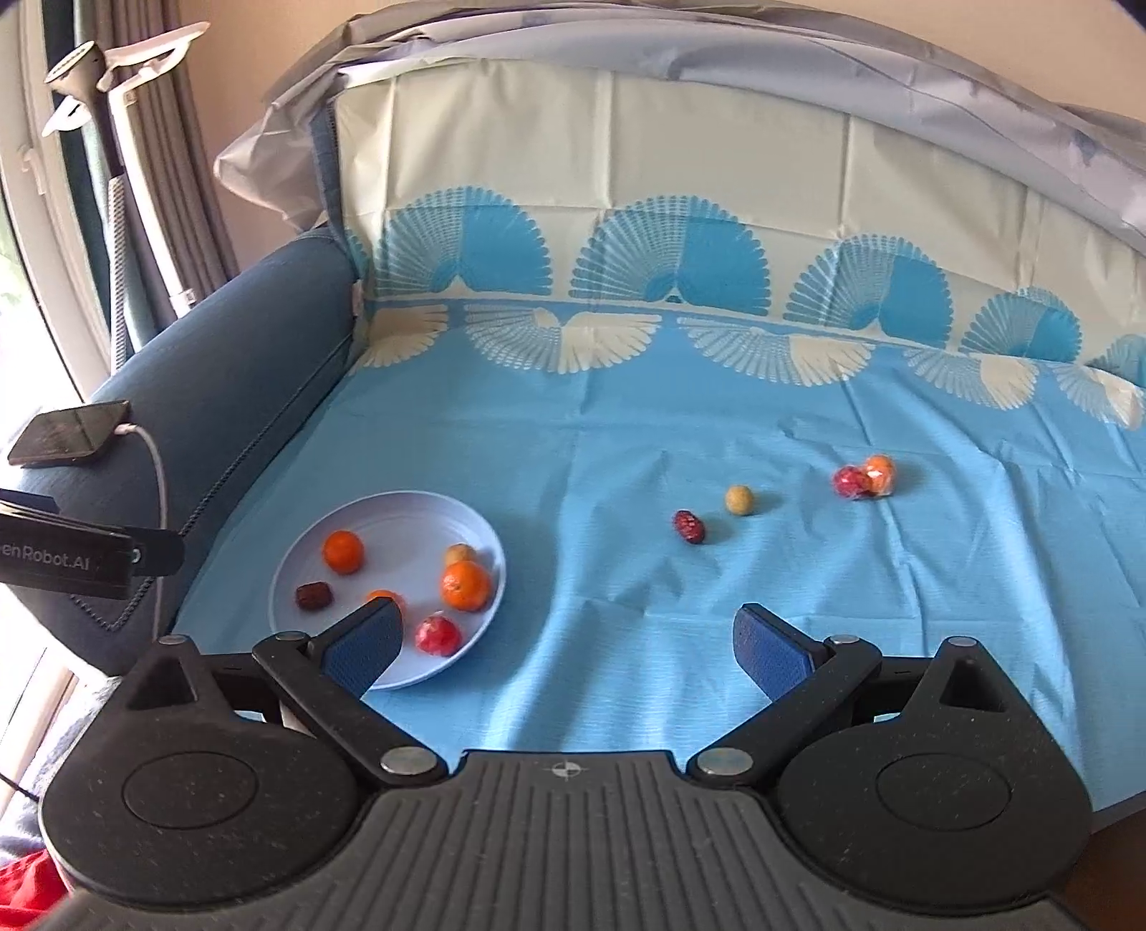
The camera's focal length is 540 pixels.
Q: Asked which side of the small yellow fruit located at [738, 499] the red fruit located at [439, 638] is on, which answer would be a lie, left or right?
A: Right
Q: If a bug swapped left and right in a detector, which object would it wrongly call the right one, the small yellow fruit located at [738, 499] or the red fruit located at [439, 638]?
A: The red fruit
